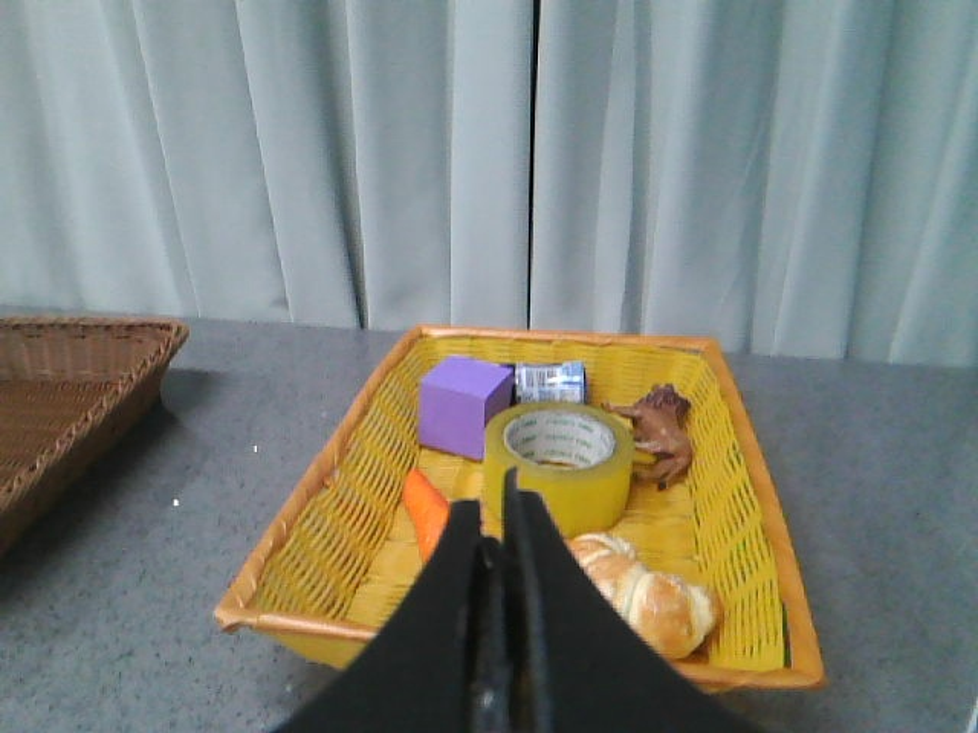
Going by the picture, should the yellow basket at [327, 573] be shifted right or left to make it less off-centre?
Answer: Right.
Were the orange carrot moved across to the gripper's other side, would it appear right of the gripper in the image?
Answer: Yes.
